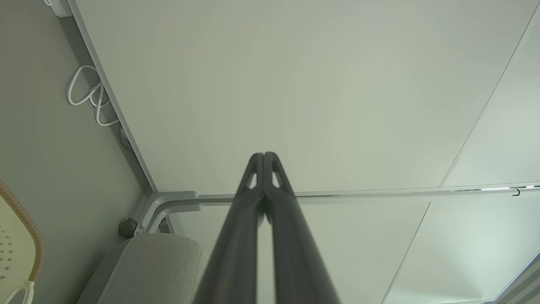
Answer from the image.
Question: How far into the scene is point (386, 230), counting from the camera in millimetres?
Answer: 954 millimeters

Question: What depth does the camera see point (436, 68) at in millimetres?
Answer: 586 millimeters

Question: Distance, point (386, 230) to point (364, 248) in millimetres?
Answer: 152 millimeters

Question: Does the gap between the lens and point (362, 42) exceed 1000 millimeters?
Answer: no

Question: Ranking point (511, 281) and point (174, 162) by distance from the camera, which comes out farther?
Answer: point (511, 281)

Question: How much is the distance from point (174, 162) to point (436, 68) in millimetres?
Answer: 888 millimeters

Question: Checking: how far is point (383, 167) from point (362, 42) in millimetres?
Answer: 444 millimeters

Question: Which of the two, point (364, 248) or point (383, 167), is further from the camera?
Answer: point (364, 248)

